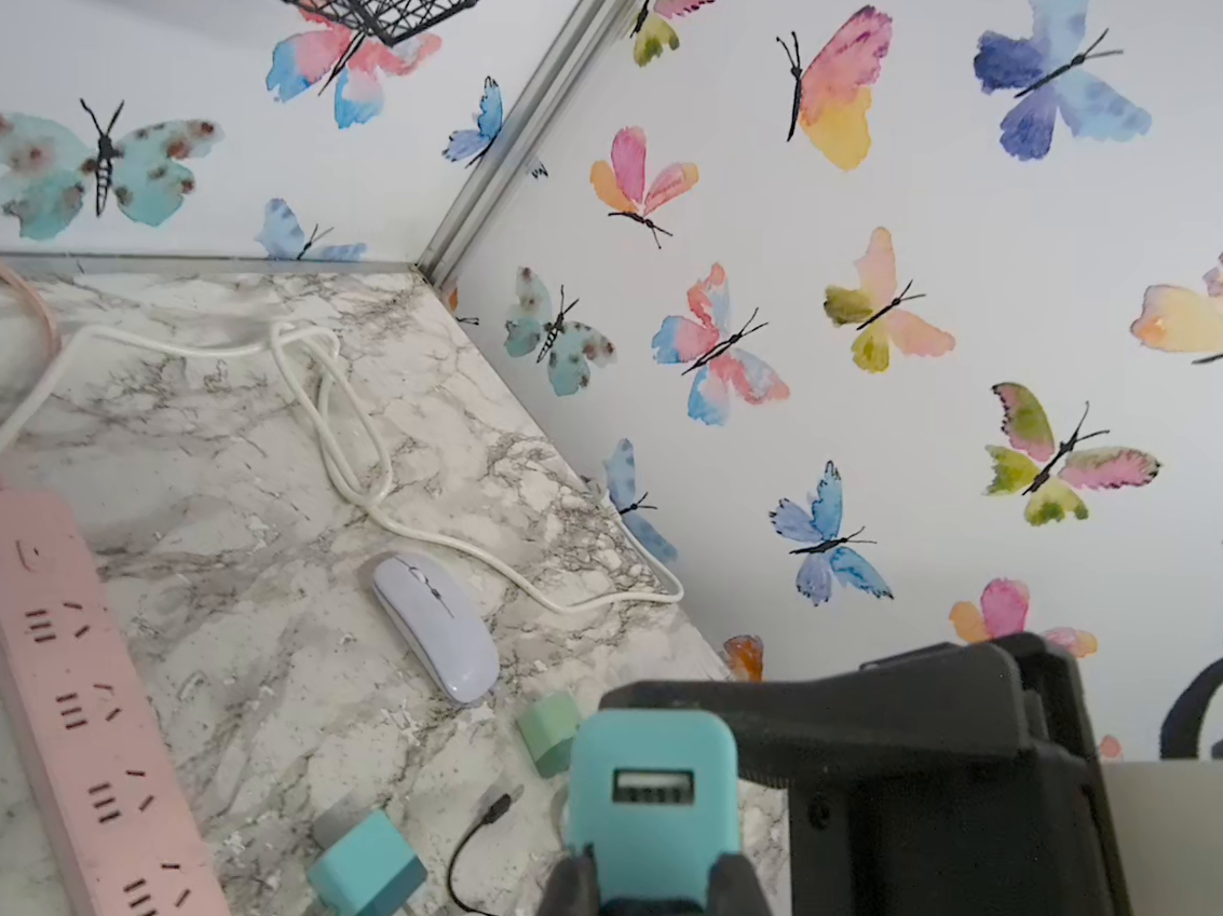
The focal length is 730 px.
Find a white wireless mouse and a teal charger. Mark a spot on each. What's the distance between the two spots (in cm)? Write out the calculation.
White wireless mouse: at (426, 603), depth ≈ 50.1 cm
Teal charger: at (657, 761), depth ≈ 9.8 cm
Difference across the image ≈ 15.4 cm
Depth difference = 50.1 - 9.8 = 40.3 cm
Straight-line distance = sqrt(difference across the image^2 + depth difference^2) = sqrt(15.4^2 + 40.3^2) = 43.1 cm
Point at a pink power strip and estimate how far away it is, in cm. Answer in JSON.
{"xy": [132, 850], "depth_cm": 31.0}
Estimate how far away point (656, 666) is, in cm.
67.9
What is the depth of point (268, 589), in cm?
45.6
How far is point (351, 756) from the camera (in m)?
0.428
